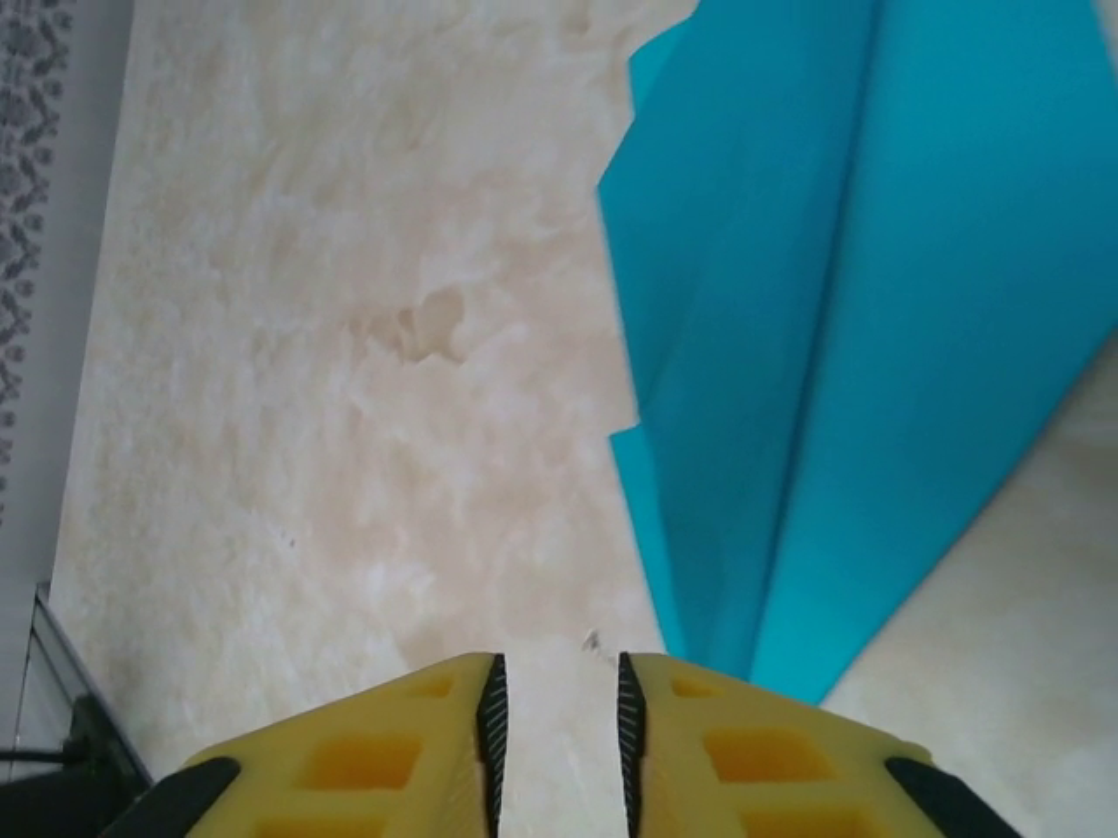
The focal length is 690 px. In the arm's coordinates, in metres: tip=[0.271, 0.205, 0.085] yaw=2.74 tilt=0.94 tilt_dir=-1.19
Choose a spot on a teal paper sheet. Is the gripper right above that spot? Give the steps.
Teal paper sheet: at (965, 288)
Spot straight below the gripper: (803, 631)
Gap right in the image ≈ 0.037 m
Gap up in the image ≈ 0.067 m
Image right, in the arm's axes = (cos(yaw), sin(yaw)) = (cos(2.74), sin(2.74)) = (-0.920, 0.391)
Image up, in the arm's axes = (-sin(yaw), cos(yaw)) = (-0.391, -0.920)
Move = gap right · image right + gap up · image up = 0.037 · (-0.920, 0.391) + 0.067 · (-0.391, -0.920) = (-0.060, -0.047) m
New position = tip + move = (0.271, 0.205) + (-0.060, -0.047) = (0.211, 0.158) m
Distance to move = √((-0.060)² + (-0.047)²) = 0.076 m
Lined up (within 0.02 m)? 0.076 ≥ 0.02, so no
